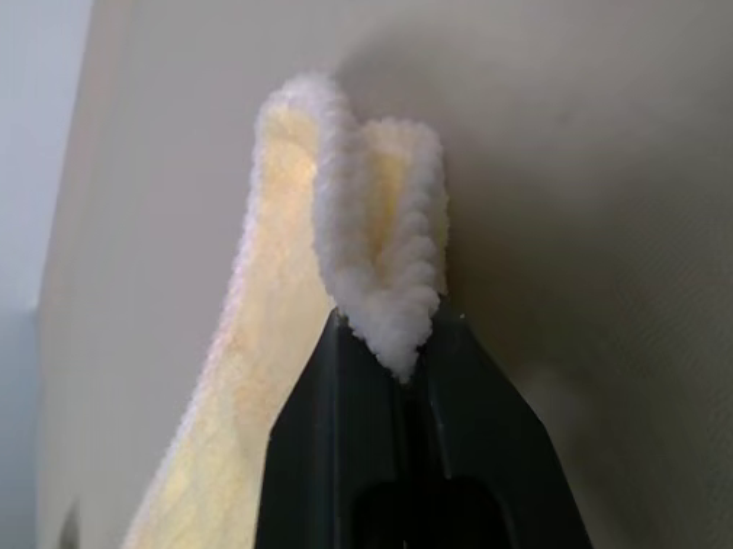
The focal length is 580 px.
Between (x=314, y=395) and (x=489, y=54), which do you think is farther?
(x=489, y=54)

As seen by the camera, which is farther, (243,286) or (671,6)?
(243,286)

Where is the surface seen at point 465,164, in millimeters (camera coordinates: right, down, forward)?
(17, -19, 102)

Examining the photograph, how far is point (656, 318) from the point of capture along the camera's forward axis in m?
0.078

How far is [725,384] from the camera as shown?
7.2 cm

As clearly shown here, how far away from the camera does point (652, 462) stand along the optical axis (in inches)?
3.09

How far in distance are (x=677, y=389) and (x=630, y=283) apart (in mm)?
15

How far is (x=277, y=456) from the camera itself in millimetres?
62

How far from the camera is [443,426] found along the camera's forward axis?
63mm

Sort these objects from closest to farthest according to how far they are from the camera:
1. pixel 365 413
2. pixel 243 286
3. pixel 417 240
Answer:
1. pixel 365 413
2. pixel 417 240
3. pixel 243 286

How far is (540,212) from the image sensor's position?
91mm

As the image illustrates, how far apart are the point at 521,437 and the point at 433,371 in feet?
0.039

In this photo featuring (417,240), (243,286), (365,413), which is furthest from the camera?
(243,286)

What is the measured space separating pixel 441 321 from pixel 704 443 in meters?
0.035

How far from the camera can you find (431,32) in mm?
113

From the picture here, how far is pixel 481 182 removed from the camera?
100 mm

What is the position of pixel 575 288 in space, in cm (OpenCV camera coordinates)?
(3.1, 0.2, 8.7)

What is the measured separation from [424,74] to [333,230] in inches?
1.82

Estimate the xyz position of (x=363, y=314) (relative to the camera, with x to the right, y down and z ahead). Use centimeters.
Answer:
(0.0, 0.5, 7.4)

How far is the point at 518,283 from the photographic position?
9.4 cm

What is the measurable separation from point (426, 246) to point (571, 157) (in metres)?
0.026
